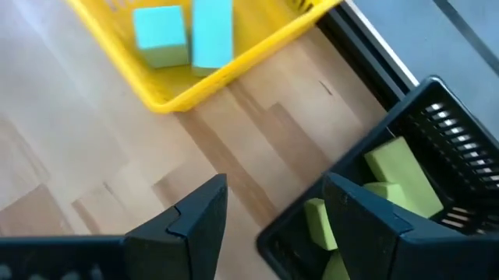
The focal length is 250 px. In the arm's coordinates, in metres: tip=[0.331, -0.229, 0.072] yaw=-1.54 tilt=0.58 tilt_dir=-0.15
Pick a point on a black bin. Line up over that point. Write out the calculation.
Black bin: pixel (437, 117)
Where the gripper would land: (256, 188)
Offset right in the picture ≈ 0.122 m
Offset up in the picture ≈ 0.049 m
Picture right, in the arm's axes = (cos(yaw), sin(yaw)) = (cos(-1.54), sin(-1.54)) = (0.031, -1.000)
Picture up, in the arm's axes = (-sin(yaw), cos(yaw)) = (1.000, 0.031)
Move = offset right × picture right + offset up × picture up = 0.122 × (0.031, -1.000) + 0.049 × (1.000, 0.031) = (0.053, -0.120) m
New position = tip + move = (0.331, -0.229) + (0.053, -0.120) = (0.384, -0.349) m
Distance to move = √(0.053² + (-0.120)²) = 0.131 m
Lined up already (within 0.02 m)? 0.131 ≥ 0.02, so no
